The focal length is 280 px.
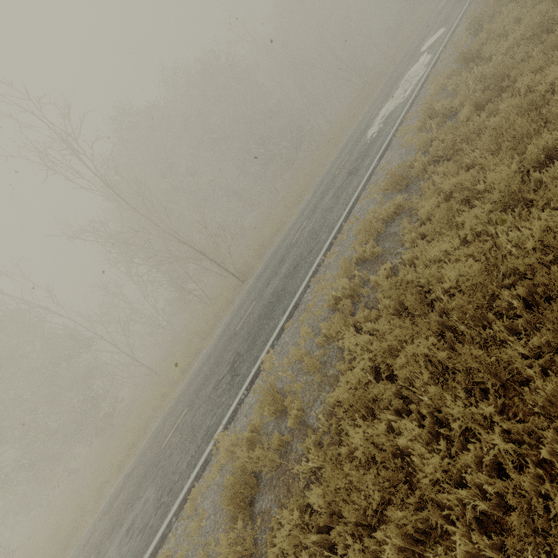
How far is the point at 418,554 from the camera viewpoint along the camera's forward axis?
9.83 feet

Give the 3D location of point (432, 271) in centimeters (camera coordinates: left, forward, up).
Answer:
(-260, 475, 13)

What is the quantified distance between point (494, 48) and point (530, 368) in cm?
1046

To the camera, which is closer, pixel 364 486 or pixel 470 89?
pixel 364 486

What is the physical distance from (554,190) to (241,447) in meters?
7.55

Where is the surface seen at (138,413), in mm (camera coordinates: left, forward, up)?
(9431, 18688, -9023)

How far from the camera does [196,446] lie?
8.13 m

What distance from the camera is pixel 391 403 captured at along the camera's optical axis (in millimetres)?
4250

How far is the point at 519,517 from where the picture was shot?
2.31 metres

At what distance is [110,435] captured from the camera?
862 inches

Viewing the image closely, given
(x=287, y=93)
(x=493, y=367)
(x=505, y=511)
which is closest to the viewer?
(x=505, y=511)

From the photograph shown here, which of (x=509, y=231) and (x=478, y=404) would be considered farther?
(x=509, y=231)

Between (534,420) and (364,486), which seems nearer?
(534,420)

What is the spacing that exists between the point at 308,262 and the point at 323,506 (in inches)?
295

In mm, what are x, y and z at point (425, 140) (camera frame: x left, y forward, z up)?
(-4437, 8477, 4199)

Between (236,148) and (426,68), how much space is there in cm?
2328

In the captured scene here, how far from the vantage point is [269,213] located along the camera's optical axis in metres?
28.2

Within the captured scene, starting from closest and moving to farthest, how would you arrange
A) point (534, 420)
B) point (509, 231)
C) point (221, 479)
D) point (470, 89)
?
point (534, 420), point (509, 231), point (221, 479), point (470, 89)

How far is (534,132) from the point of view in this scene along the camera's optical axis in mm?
5055

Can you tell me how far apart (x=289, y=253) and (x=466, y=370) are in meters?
9.83

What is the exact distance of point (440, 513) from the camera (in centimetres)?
291
